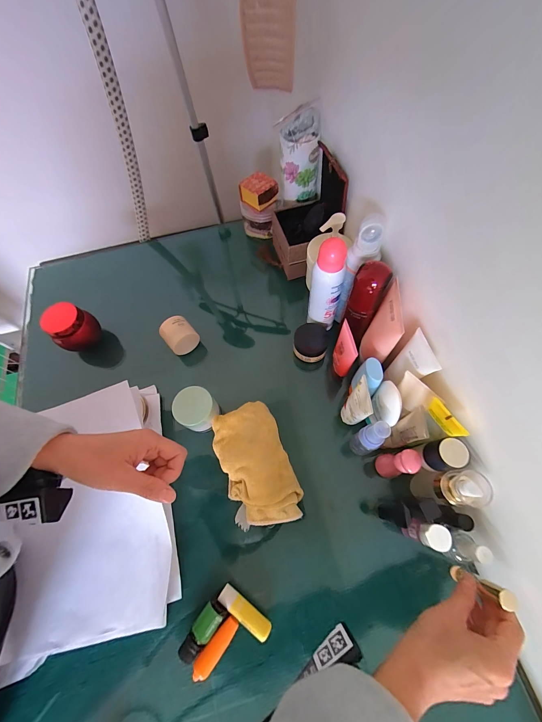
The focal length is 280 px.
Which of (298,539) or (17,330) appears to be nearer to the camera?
(298,539)

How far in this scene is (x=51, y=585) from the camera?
14.58 inches

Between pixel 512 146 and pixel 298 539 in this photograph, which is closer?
pixel 512 146

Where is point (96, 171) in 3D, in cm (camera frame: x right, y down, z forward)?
(-40.0, -43.9, 66.7)

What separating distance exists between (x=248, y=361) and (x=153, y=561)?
2.988ft

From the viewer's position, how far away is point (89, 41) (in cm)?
35.9

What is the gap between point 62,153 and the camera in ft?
2.079

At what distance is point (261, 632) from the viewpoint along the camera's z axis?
1.065ft

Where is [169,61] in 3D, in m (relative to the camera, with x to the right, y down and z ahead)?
(-0.253, -0.754, 0.721)

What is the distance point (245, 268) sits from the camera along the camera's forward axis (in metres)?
0.974

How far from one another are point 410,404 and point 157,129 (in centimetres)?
131.9

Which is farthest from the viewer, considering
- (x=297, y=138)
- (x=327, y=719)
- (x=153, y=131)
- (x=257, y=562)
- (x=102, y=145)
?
(x=153, y=131)

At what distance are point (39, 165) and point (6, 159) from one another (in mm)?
65

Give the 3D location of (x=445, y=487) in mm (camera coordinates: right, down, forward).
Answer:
(196, 142, 312)

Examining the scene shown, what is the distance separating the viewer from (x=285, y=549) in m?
0.768

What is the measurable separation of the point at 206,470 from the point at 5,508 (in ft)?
1.065

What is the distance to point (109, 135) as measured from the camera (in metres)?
0.558

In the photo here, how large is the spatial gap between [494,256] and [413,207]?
22.3 cm

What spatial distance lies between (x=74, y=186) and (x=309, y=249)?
2.136ft

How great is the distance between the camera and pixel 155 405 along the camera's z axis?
462 mm

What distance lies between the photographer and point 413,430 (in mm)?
306

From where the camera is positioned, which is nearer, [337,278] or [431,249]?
[337,278]

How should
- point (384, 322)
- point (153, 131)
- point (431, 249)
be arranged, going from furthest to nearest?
point (153, 131)
point (431, 249)
point (384, 322)
